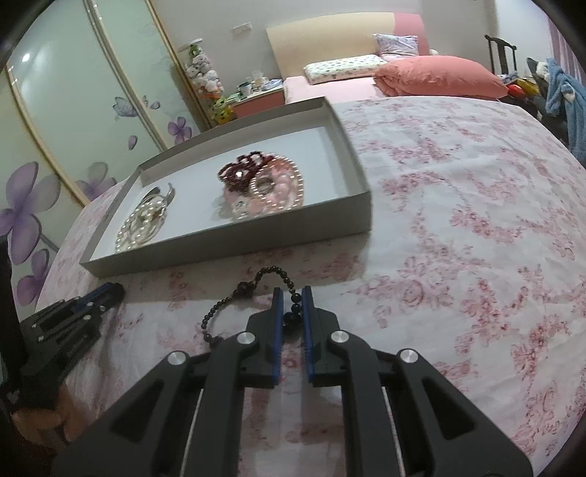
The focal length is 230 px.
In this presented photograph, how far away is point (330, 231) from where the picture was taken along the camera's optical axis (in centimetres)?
14.3

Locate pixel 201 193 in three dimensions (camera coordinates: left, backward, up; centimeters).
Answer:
(10.2, -23.7, 5.2)

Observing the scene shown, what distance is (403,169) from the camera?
17.5 cm

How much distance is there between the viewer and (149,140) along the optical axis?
122.9cm

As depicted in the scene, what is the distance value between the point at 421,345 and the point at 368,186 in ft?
0.30

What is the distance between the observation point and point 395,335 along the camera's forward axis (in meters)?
0.10

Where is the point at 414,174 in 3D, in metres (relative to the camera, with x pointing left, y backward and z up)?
(-0.106, -0.168, 0.056)

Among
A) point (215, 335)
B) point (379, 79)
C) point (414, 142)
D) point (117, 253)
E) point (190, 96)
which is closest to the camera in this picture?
point (215, 335)

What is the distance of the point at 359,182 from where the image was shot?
0.490 ft

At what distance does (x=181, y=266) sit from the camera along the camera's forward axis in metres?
0.18

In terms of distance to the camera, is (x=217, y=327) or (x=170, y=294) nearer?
(x=217, y=327)

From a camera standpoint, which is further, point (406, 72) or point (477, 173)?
point (406, 72)

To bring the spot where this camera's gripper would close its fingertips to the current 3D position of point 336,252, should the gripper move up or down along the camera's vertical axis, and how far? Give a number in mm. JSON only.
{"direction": "up", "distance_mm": 28}

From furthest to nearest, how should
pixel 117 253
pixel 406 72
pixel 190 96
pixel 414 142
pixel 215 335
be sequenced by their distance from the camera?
pixel 190 96 → pixel 406 72 → pixel 414 142 → pixel 117 253 → pixel 215 335

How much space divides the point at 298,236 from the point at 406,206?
0.08 meters

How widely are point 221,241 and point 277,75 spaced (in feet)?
7.18

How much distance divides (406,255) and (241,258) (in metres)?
0.11

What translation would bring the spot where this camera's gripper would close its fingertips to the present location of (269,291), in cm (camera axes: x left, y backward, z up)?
(1.6, -1.1, 0.3)

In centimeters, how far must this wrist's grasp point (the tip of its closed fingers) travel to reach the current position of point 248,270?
4.4

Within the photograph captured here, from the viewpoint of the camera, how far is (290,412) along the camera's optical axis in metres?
0.09

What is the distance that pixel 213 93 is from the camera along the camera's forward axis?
1647 mm

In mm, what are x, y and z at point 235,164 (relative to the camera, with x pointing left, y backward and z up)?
(56, -210, 74)

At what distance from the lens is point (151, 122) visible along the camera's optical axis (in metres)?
1.19

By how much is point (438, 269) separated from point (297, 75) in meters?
2.15

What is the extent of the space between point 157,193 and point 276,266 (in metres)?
0.24

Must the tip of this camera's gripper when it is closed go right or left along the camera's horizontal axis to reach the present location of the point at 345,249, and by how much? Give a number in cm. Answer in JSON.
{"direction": "right", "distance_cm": 3.3}
